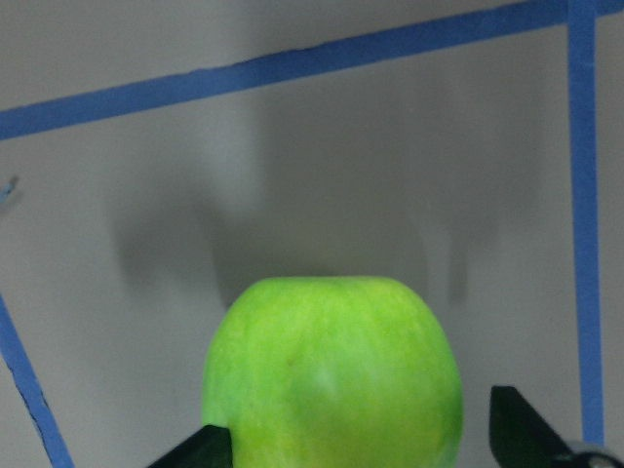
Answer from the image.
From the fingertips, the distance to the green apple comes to 3.6 cm.
